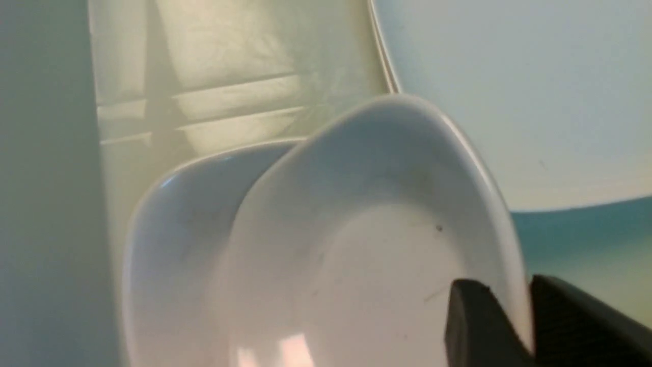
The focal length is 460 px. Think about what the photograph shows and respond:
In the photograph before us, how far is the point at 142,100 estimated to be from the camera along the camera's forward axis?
0.831 ft

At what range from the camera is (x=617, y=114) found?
9.62 inches

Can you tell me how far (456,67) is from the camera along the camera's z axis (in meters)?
0.254

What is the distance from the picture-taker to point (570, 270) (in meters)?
0.243

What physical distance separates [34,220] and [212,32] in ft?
0.450

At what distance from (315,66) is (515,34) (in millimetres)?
112

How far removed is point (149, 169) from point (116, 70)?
0.061 m

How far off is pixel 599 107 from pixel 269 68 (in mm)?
179

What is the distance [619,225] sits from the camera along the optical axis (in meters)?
0.247

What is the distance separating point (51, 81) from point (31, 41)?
0.029 metres

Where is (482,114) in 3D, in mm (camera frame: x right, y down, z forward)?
(79, -42, 248)

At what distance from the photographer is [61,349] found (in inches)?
8.85

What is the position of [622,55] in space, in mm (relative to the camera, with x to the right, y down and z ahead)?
(156, -74, 251)

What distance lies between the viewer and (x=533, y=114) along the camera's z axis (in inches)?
9.75

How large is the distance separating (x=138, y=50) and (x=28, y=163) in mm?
84

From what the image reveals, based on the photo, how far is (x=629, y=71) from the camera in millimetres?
249

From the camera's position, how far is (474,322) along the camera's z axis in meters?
0.089

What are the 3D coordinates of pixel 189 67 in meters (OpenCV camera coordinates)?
(-0.081, -0.069, 0.258)
